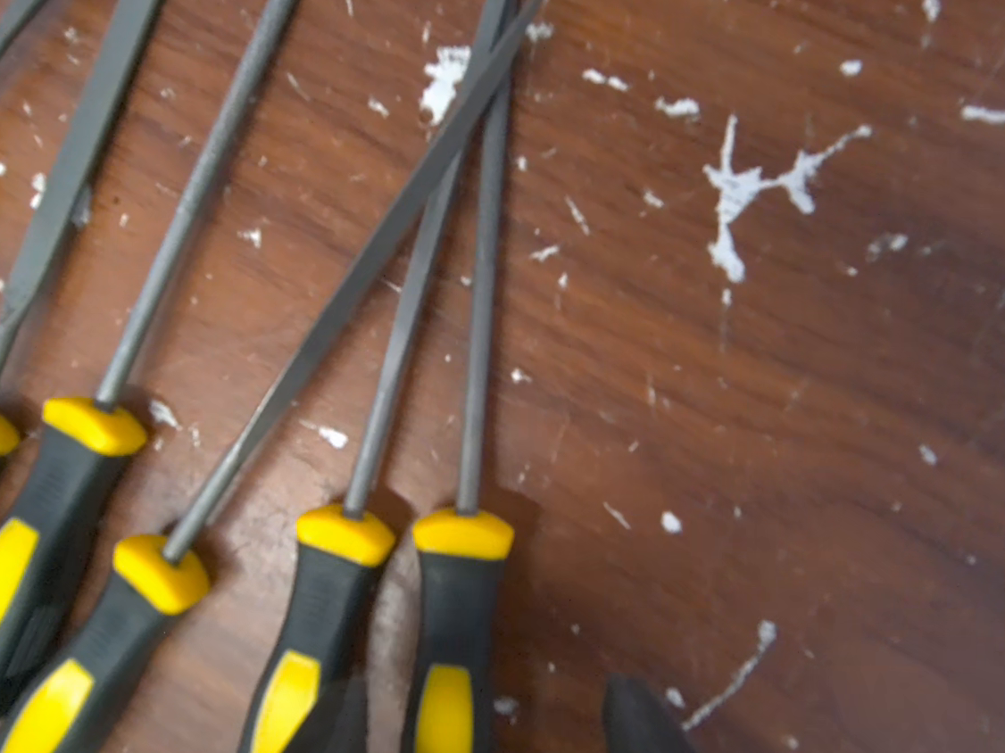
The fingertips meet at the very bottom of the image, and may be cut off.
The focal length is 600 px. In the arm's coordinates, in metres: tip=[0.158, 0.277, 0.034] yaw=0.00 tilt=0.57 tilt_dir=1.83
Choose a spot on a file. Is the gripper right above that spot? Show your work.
File: at (448, 671)
Going straight down, the gripper lands at: (483, 706)
Gap right in the image ≈ -0.006 m
Gap up in the image ≈ 0.005 m
Image right, in the arm's axes = (cos(yaw), sin(yaw)) = (cos(0.00), sin(0.00)) = (1.000, 0.000)
Image up, in the arm's axes = (-sin(yaw), cos(yaw)) = (0.000, 1.000)
Move = gap right × image right + gap up × image up = -0.006 × (1.000, 0.000) + 0.005 × (0.000, 1.000) = (-0.006, 0.005) m
Target = tip + move = (0.158, 0.277) + (-0.006, 0.005) = (0.152, 0.282) m
Length of the move = √((-0.006)² + 0.005²) = 0.008 m
Lined up (within 0.02 m)? 0.008 < 0.02, so yes
